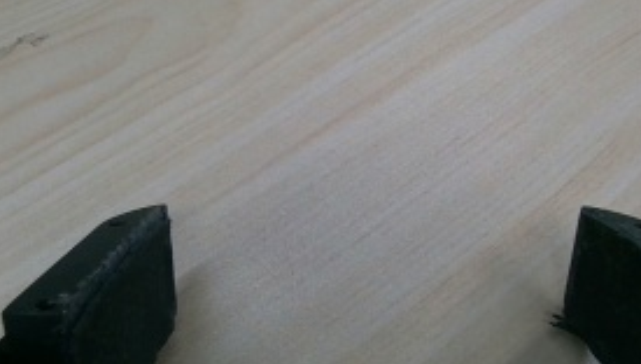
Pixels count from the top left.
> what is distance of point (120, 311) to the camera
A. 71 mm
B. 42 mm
A.
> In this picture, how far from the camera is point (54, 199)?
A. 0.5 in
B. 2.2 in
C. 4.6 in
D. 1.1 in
C.
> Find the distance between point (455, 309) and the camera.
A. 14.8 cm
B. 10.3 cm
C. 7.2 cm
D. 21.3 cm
B.
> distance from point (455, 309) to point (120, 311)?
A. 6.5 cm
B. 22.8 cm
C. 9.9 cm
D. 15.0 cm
A.
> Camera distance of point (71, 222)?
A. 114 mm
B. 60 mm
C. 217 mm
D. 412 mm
A.
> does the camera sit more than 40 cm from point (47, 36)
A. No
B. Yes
A.
